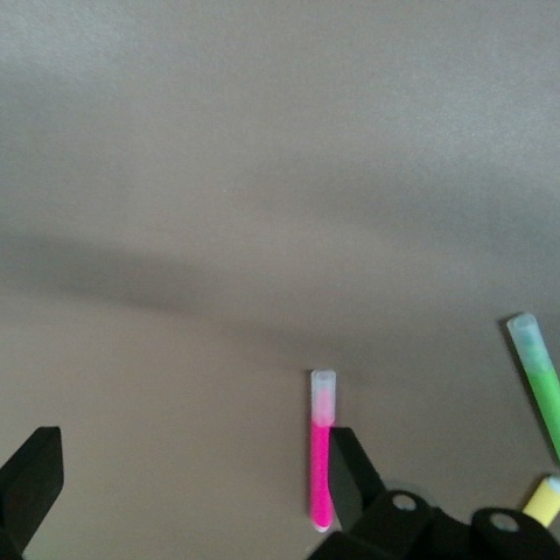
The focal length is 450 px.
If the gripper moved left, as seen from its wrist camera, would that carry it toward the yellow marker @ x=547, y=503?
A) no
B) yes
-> A
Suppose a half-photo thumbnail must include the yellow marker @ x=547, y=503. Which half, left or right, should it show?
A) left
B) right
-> B
